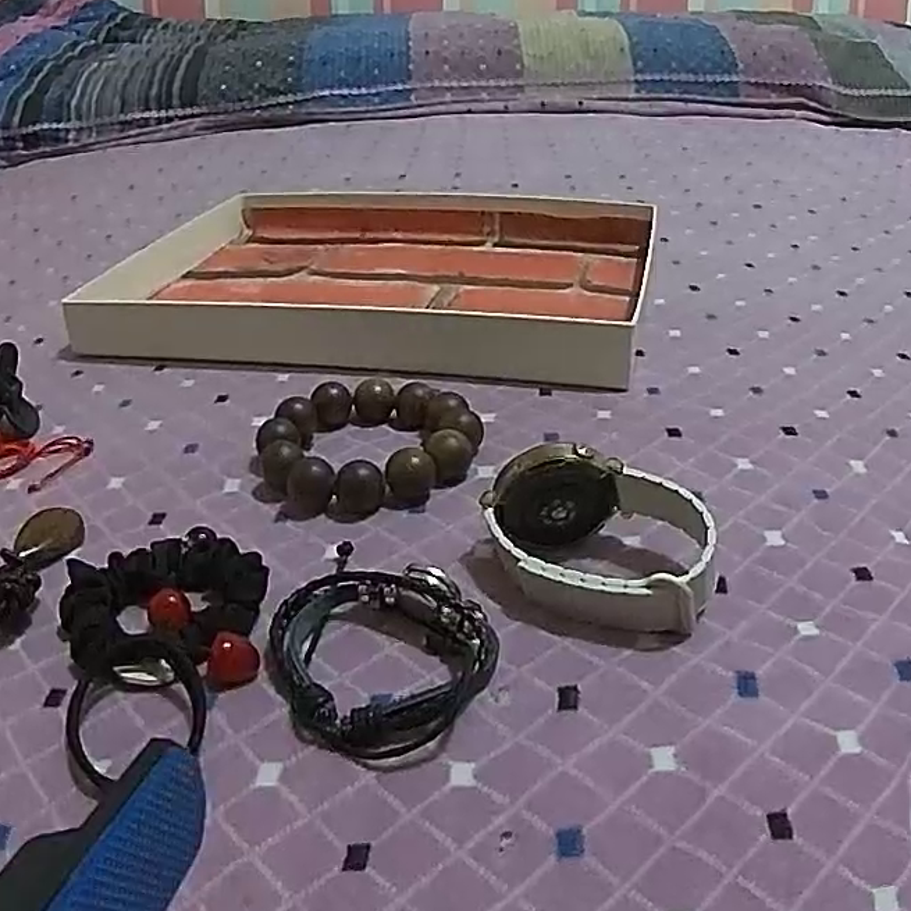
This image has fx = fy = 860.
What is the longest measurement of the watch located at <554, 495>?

Approximately 83 mm.

